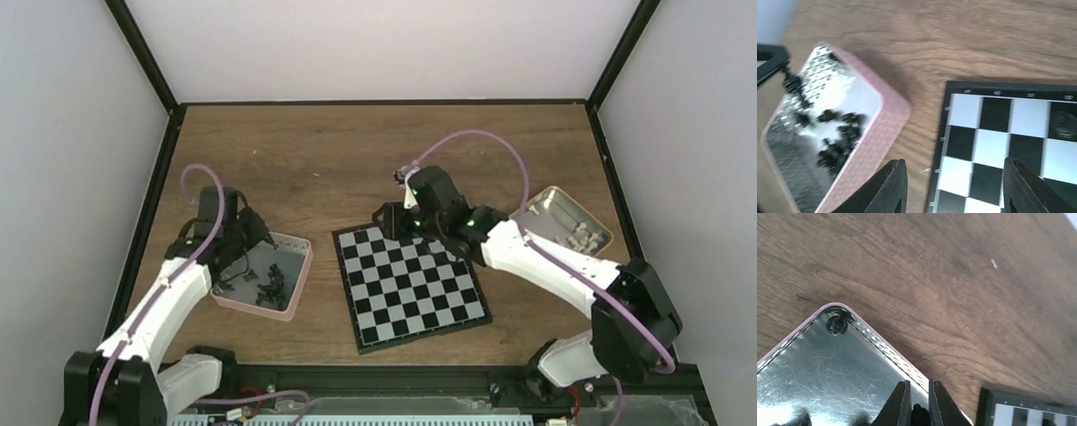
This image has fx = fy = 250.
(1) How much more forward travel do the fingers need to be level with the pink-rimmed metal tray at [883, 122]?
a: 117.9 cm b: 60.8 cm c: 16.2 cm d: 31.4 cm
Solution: c
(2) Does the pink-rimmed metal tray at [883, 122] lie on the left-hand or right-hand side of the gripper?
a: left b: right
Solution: a
